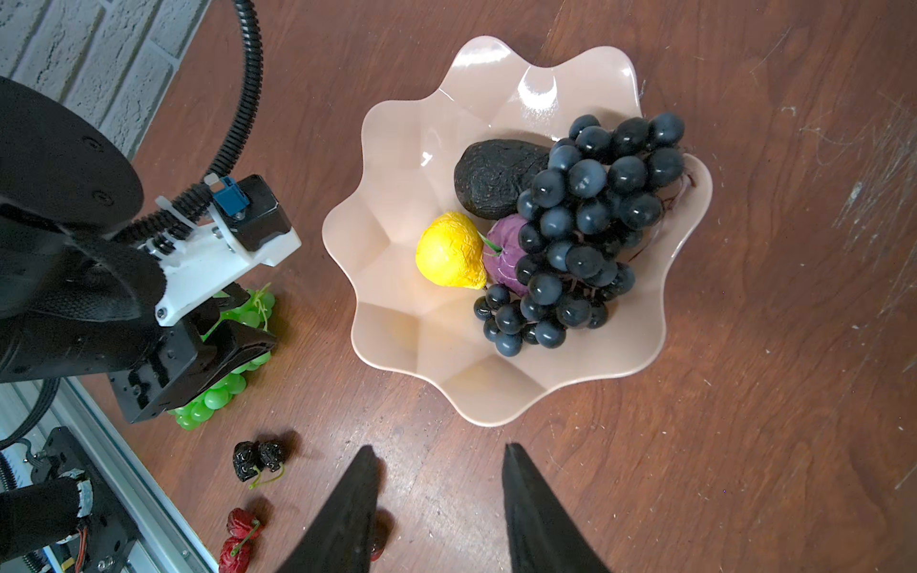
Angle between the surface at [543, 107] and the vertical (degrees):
50°
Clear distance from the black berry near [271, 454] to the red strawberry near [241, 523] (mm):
44 mm
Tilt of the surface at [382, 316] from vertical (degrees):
39°
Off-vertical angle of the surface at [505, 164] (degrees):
80°
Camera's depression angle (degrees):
72°
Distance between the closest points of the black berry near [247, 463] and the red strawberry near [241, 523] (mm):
23 mm
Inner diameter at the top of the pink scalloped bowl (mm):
238 mm
